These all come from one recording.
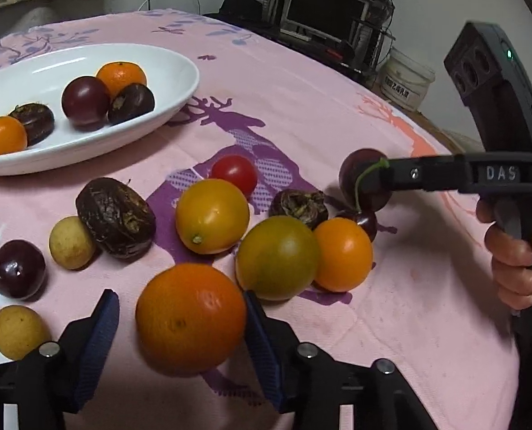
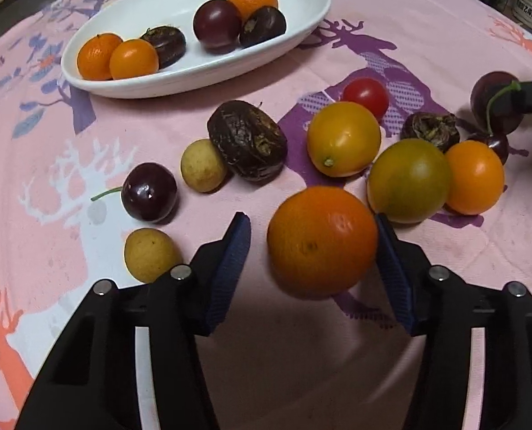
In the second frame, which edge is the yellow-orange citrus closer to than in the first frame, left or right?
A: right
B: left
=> A: right
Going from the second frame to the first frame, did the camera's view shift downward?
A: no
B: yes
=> A: no
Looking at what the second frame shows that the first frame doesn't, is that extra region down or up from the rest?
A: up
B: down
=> B: down
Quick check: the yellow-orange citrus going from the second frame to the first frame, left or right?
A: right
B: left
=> B: left
